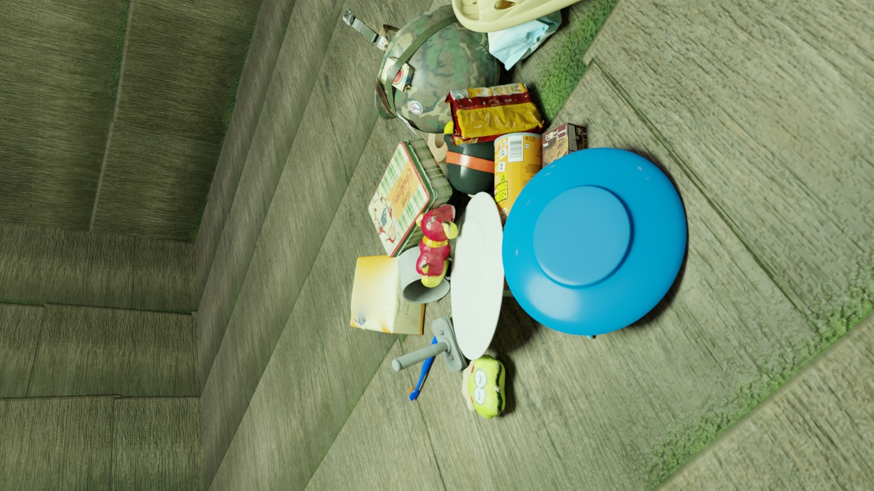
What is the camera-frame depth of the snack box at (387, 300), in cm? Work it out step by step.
Opposite edges: (386, 255), (386, 333)
True size across the view ≈ 14.9 cm
Apparent size = 333 − 255 = 78 px
Focal length ≈ 630 px
Distance from the camera = focal length × true size ÷ apparent size = 630 × 14.9 ÷ 78 = 120.3 cm
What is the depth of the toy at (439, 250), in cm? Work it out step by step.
Opposite edges: (437, 207), (436, 286)
True size across the view ≈ 12.3 cm
Apparent size = √((437 − 436)² + (286 − 207)²) = 79 px
Distance from the camera = focal length × true size ÷ apparent size = 630 × 12.3 ÷ 79 = 98.1 cm
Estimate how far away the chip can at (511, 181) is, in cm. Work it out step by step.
Opposite edges: (503, 135), (503, 222)
True size across the view ≈ 12.0 cm
Apparent size = 222 − 135 = 87 px
Distance from the camera = focal length × true size ÷ apparent size = 630 × 12.0 ÷ 87 = 86.9 cm
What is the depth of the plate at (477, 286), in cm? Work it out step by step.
Opposite edges: (478, 193), (477, 358)
True size across the view ≈ 24.0 cm
Apparent size = √((478 − 477)² + (358 − 193)²) = 165 px
Distance from the camera = focal length × true size ÷ apparent size = 630 × 24.0 ÷ 165 = 91.6 cm
